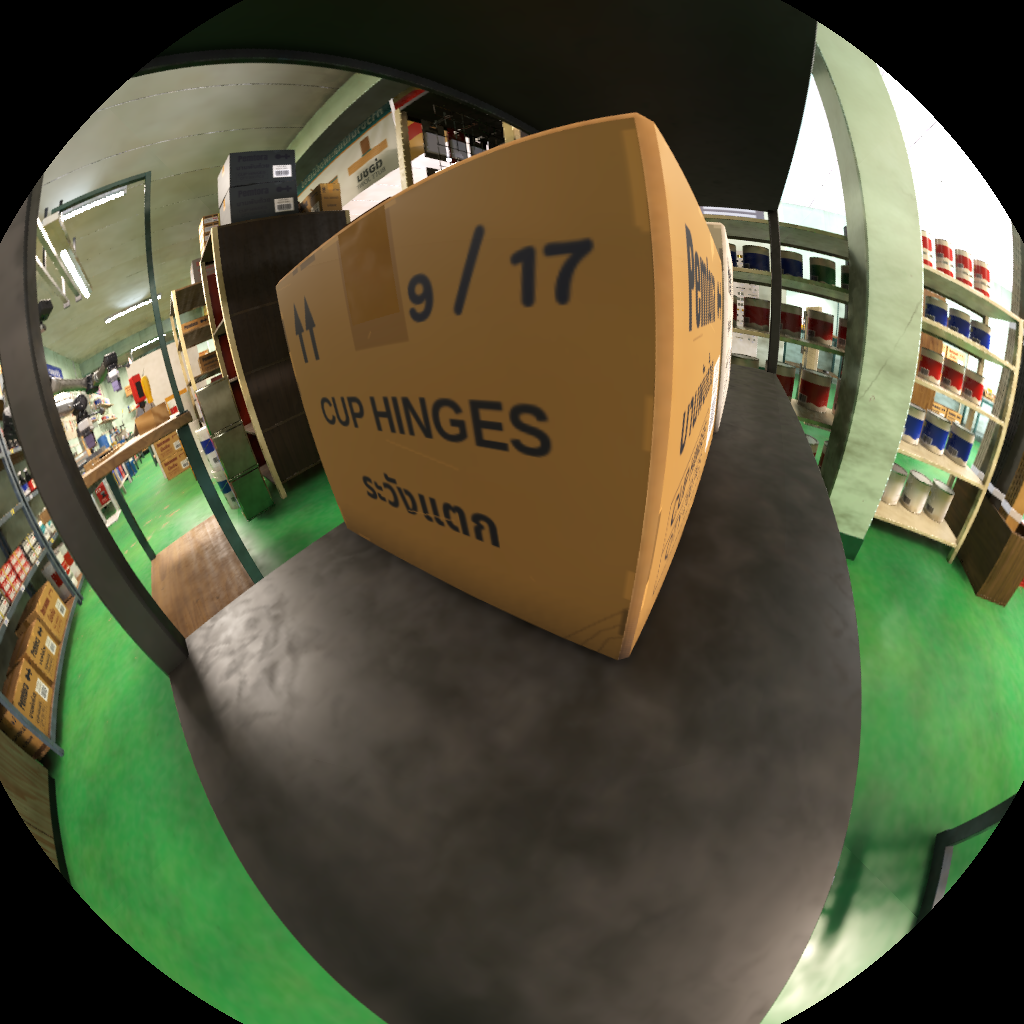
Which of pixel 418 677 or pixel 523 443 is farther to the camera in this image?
pixel 418 677

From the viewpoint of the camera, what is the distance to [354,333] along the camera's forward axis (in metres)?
0.175

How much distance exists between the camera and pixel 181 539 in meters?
1.377

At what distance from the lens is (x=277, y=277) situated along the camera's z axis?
4.971 feet

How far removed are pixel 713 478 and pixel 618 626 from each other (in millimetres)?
274

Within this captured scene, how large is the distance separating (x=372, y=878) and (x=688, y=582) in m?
0.276

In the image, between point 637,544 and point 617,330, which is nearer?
point 617,330

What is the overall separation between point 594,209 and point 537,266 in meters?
0.030

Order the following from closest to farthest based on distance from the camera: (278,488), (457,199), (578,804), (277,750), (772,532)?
(457,199) < (578,804) < (277,750) < (772,532) < (278,488)

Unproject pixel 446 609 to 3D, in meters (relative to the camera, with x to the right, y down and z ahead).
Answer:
(-0.048, 0.071, 0.244)

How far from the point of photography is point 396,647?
217 millimetres

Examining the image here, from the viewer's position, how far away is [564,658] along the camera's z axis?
20.0 centimetres

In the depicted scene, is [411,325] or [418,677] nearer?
[411,325]

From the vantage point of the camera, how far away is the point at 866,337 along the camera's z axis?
0.635m

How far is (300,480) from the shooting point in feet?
7.472

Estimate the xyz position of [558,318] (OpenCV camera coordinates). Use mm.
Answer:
(16, -68, 109)

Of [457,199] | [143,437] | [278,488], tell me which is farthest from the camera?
[278,488]

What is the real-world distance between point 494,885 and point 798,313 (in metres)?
1.989

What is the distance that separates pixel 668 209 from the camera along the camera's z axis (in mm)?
71

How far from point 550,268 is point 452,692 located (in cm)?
21.6

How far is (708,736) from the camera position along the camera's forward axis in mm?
139

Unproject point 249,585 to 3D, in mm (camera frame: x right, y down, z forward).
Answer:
(-980, 274, 1025)

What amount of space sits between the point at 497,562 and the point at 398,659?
95 mm
